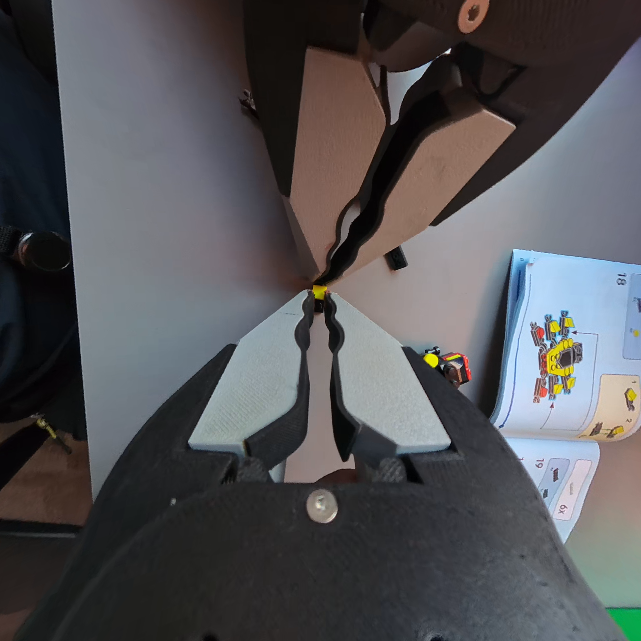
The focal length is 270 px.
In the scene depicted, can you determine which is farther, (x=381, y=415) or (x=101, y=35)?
(x=101, y=35)

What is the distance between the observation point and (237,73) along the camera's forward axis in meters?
0.14

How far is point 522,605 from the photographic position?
3.9cm

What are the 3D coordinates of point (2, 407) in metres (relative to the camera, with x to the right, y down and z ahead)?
(-0.326, 0.089, 0.275)

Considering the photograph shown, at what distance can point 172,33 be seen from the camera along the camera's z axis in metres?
0.13

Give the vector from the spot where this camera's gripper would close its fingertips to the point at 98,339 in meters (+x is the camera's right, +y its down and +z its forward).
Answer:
(-0.129, 0.025, 0.004)

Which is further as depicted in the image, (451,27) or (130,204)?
(130,204)

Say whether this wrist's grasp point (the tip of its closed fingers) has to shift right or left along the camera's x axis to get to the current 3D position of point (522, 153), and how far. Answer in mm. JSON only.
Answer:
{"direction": "right", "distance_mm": 65}

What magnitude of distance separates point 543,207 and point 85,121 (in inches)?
10.04

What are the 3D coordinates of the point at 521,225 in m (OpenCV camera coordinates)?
(0.122, -0.058, 0.163)

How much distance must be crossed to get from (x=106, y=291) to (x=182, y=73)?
12.0 centimetres

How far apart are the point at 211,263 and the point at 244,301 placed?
0.092 feet

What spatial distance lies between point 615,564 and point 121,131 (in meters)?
0.48

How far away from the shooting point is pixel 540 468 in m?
0.20

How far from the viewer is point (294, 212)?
10.1 centimetres

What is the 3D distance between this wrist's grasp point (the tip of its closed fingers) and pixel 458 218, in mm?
95

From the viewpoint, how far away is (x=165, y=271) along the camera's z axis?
6.01 inches

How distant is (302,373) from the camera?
8.5 cm

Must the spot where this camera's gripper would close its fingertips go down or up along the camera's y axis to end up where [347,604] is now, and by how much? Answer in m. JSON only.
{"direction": "down", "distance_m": 0.055}

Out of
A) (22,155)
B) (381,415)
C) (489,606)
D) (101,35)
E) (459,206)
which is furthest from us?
(22,155)

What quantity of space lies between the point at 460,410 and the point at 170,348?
15.7 cm

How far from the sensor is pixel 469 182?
9.3 cm

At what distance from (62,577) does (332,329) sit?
3.63 inches

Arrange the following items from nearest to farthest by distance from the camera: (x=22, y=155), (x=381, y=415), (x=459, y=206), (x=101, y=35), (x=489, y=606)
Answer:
(x=489, y=606)
(x=381, y=415)
(x=459, y=206)
(x=101, y=35)
(x=22, y=155)

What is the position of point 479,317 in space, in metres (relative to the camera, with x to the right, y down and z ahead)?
(0.103, -0.002, 0.174)

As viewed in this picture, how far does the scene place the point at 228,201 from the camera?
0.15 m

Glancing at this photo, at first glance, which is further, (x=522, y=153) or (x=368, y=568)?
(x=522, y=153)
